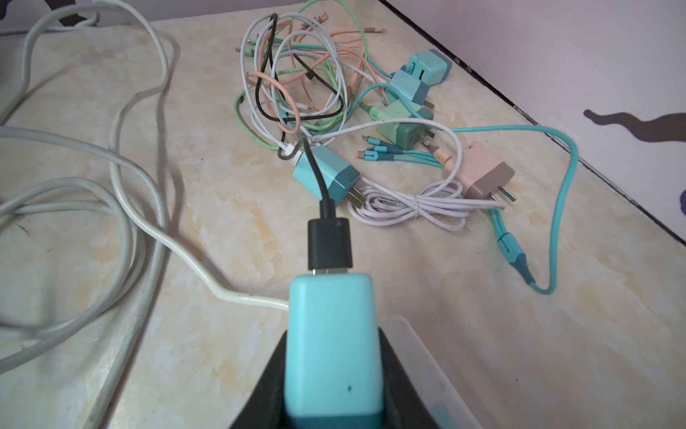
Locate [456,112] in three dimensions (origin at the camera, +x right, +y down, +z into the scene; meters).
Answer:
(0.160, -0.111, 0.310)

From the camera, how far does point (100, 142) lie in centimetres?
23.1

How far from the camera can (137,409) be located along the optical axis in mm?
138

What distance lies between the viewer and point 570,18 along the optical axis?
0.288 meters

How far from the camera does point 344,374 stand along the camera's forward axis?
0.065 metres

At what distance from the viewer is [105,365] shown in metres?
0.146

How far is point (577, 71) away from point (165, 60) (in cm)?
50.6

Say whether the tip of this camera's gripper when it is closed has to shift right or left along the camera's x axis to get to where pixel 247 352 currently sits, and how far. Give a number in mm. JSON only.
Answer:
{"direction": "left", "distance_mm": 55}

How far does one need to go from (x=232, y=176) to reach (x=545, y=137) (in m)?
0.373

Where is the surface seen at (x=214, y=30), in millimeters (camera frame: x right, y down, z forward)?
(-174, -239, 354)

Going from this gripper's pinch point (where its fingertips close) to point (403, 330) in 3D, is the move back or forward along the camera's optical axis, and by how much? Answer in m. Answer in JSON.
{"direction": "forward", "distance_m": 0.049}

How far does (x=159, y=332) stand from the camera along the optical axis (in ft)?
0.517

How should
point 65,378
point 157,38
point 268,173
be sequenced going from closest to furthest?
point 65,378 → point 268,173 → point 157,38

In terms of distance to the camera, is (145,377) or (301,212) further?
(301,212)

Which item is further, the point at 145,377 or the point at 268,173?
the point at 268,173

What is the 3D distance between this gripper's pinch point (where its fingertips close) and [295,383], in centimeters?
3.1

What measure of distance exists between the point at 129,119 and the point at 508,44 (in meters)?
0.495

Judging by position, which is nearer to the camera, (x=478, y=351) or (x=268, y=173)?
(x=478, y=351)

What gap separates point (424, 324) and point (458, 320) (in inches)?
1.07

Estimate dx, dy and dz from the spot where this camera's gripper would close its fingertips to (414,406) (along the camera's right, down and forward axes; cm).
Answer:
(2.1, -0.4, -3.6)

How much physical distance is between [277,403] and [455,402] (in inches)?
4.53

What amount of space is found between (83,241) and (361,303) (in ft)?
0.745

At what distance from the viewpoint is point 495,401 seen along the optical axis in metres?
0.155

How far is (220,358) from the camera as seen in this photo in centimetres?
15.3

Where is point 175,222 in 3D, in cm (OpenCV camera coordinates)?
(-13.0, 1.4, 19.8)

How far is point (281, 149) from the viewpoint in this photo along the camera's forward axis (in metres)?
0.234

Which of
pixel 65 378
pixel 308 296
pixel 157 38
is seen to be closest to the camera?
pixel 308 296
